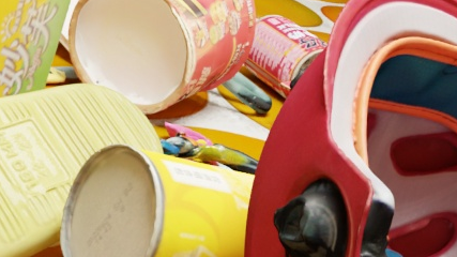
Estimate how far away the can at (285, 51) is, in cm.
97.1
